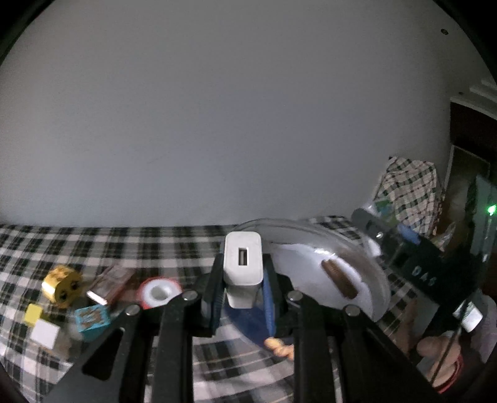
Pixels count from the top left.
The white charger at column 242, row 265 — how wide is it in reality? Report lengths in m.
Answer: It's about 0.022m across.
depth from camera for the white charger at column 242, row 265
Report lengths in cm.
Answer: It's about 11.0cm away.
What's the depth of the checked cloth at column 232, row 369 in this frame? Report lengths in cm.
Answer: Roughly 14.9cm.
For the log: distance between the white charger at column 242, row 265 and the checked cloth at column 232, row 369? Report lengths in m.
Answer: Somewhere around 0.142m.
